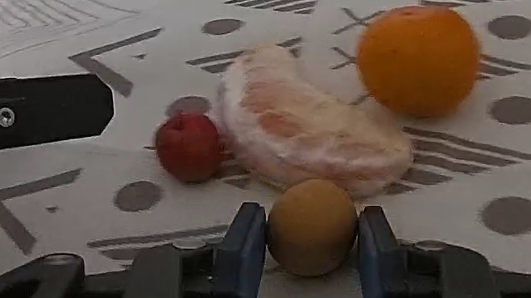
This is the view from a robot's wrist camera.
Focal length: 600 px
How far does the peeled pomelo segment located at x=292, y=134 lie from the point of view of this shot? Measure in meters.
0.19 m
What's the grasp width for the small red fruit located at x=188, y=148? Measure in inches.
1 in
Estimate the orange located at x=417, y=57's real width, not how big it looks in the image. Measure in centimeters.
4 cm
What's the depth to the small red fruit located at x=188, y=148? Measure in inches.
8 in
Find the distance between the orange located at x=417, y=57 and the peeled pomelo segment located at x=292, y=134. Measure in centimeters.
5 cm
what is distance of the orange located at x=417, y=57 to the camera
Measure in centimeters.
19 cm
